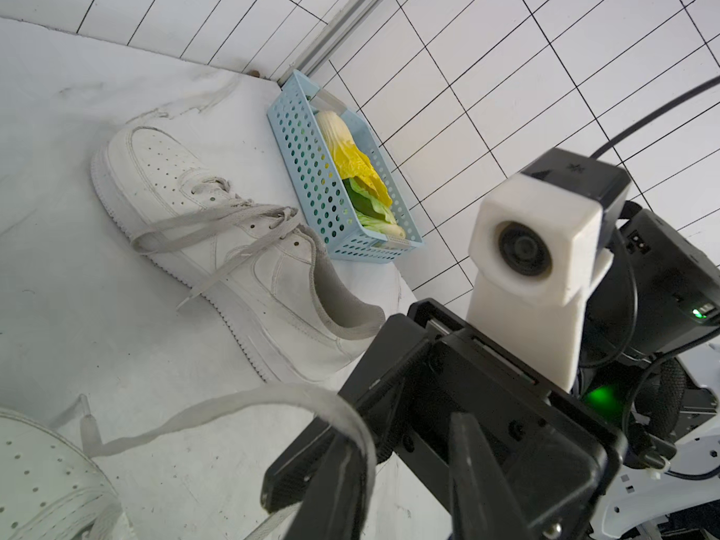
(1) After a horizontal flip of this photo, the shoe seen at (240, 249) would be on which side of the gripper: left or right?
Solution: right
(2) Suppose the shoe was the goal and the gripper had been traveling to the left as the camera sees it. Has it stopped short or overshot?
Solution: stopped short
